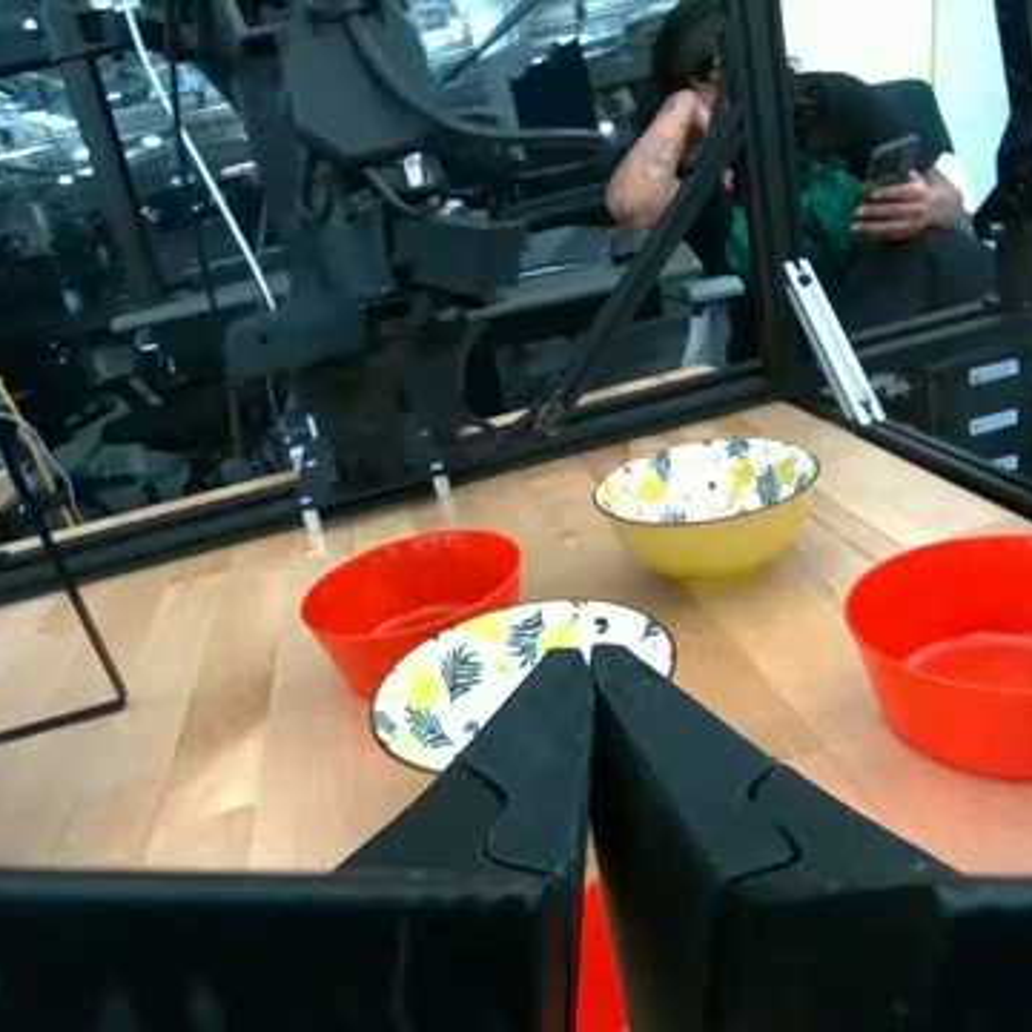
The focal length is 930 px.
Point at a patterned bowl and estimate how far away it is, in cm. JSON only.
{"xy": [448, 686], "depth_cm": 40.0}
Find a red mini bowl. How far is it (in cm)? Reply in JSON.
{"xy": [1027, 634], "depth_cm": 39.4}
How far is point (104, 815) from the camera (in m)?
0.432
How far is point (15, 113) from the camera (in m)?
3.047
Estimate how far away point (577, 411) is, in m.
0.810
